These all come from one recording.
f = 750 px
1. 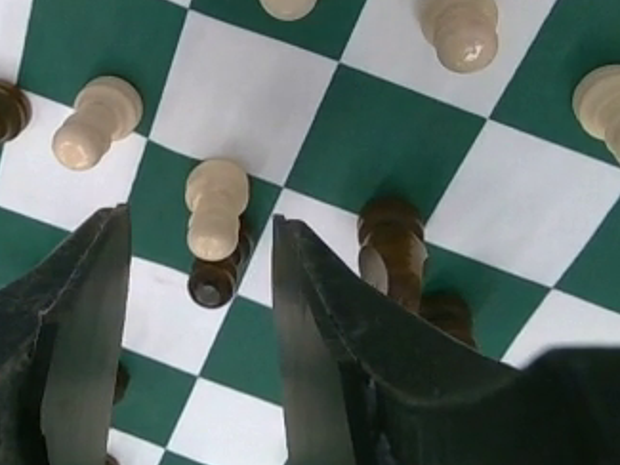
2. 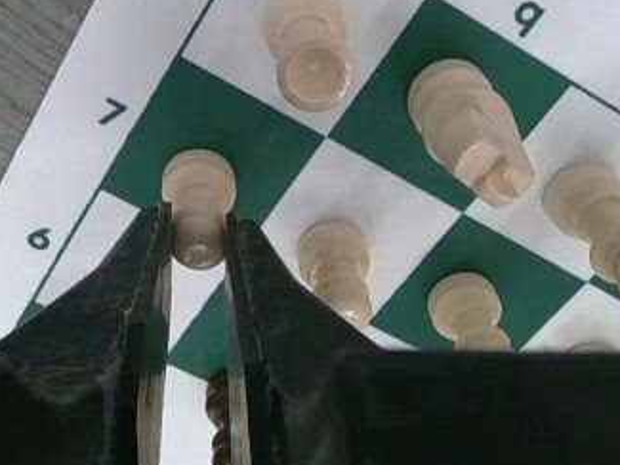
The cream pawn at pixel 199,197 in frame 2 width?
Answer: Approximately 13 mm.
